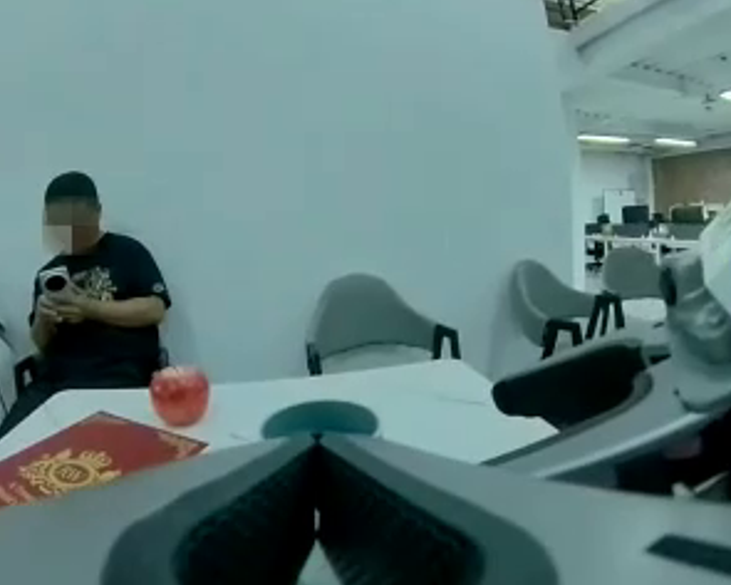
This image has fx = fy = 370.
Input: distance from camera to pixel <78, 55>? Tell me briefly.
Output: In camera coordinates, pixel <78, 55> has a depth of 1.006 metres.
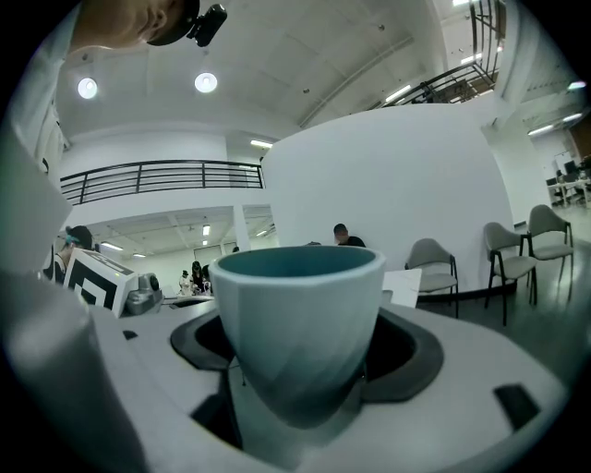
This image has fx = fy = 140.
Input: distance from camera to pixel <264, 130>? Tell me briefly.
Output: In camera coordinates, pixel <264, 130> has a depth of 4.170 metres.
